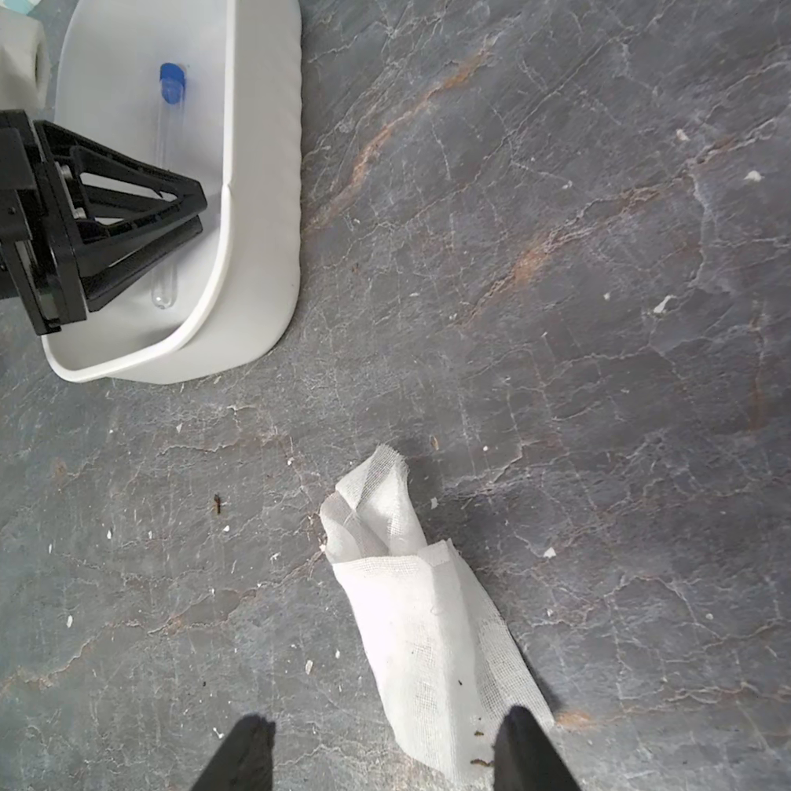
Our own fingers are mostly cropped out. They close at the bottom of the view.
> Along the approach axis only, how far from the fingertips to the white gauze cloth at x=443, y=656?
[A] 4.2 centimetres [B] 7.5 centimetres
B
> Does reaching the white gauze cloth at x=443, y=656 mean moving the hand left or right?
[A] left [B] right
B
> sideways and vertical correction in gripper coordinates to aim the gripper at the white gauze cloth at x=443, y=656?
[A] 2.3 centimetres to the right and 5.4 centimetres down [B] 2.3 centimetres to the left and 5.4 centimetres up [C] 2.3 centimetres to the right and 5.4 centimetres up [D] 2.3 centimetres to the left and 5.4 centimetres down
A
